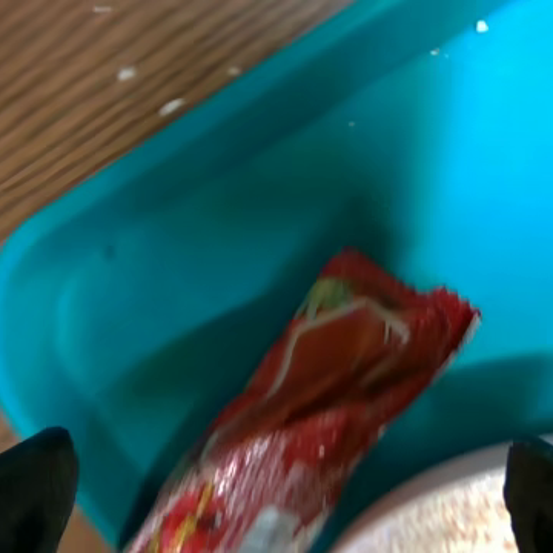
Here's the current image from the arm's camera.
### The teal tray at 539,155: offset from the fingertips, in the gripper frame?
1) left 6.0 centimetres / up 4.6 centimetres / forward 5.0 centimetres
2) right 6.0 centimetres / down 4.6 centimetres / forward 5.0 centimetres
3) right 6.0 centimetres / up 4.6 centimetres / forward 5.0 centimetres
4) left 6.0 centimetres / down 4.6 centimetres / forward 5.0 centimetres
3

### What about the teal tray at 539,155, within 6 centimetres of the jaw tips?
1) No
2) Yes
1

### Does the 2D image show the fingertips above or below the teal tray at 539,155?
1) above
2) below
2

